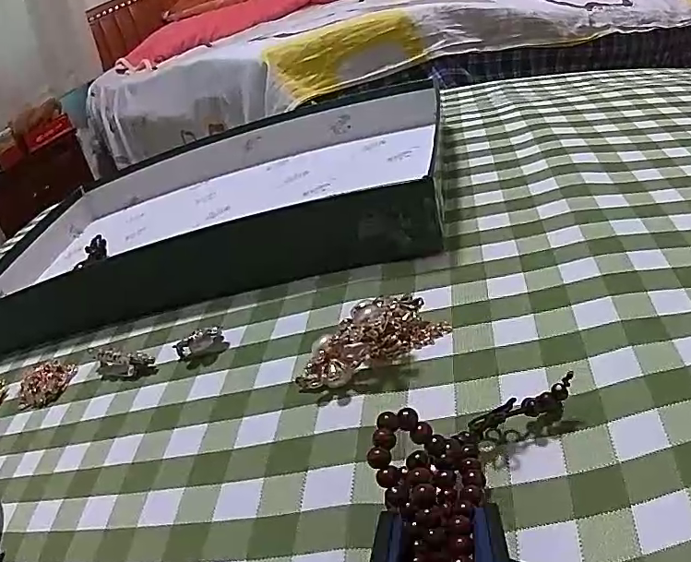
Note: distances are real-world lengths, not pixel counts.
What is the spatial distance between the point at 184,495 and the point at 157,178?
0.360m

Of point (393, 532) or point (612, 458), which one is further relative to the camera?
point (612, 458)

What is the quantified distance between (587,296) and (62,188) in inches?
92.44

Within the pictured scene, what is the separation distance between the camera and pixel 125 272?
268 mm

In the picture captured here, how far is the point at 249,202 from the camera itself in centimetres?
37.5

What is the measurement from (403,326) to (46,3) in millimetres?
2636

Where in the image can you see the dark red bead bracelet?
[439,555]

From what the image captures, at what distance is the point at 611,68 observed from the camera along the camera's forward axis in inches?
36.12

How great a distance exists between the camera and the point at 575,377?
15.8cm

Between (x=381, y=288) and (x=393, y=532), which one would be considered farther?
(x=381, y=288)

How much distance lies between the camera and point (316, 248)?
0.250 m

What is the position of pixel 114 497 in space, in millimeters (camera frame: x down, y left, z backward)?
(69, 82, -173)

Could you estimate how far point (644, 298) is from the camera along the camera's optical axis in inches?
7.04

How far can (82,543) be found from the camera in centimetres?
15.9

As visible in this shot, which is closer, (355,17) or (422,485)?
(422,485)

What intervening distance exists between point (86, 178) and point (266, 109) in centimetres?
181.2

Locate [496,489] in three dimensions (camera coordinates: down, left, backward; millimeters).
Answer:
(52, -38, -132)

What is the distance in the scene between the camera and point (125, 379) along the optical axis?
23.5cm
